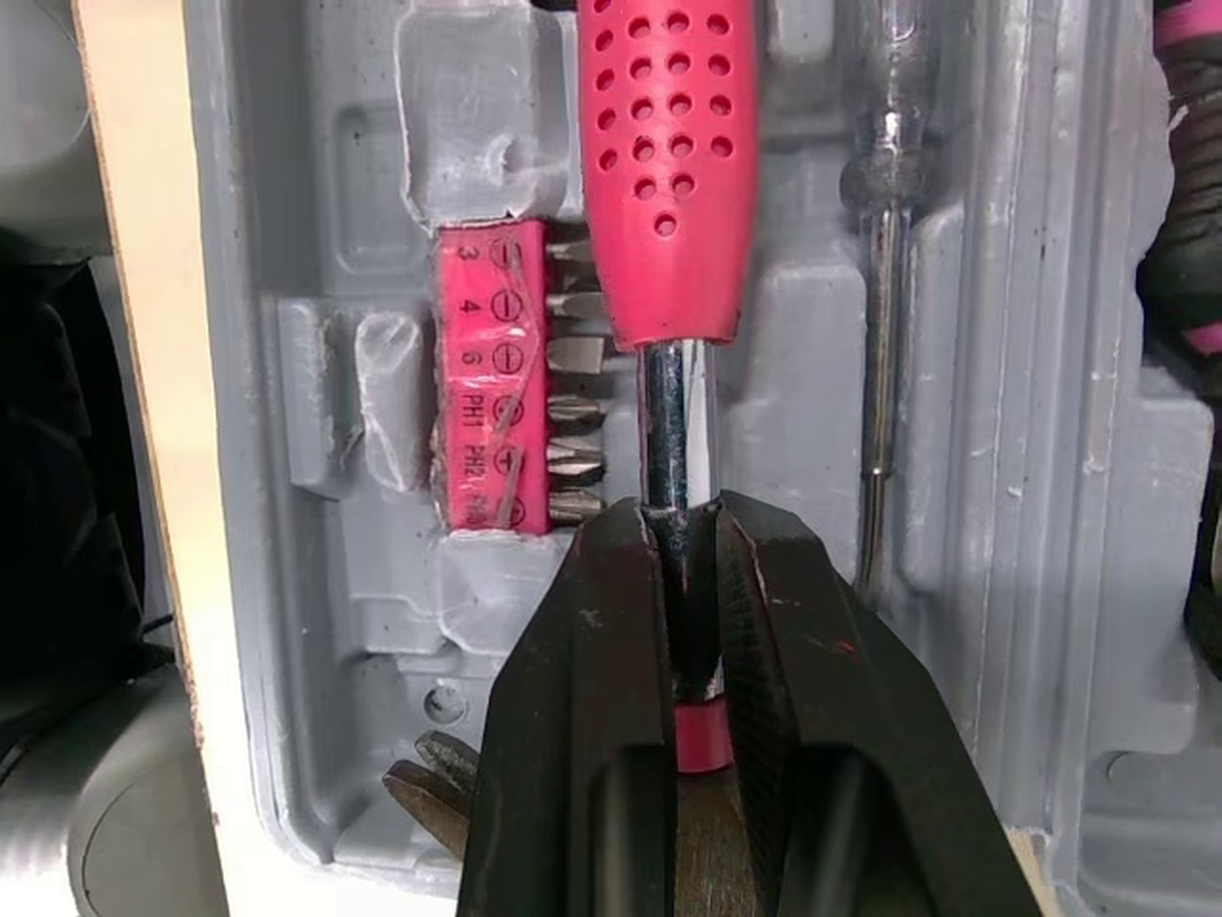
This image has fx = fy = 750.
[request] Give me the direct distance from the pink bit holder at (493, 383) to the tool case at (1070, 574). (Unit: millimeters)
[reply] Just about 82 mm.
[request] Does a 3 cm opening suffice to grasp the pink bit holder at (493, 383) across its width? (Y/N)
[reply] Y.
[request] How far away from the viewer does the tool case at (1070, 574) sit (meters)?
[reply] I'd estimate 0.098 m.
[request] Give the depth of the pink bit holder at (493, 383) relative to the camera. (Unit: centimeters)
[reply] Close to 10.6 cm.
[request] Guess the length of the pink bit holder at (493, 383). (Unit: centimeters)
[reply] 4.3 cm end to end.
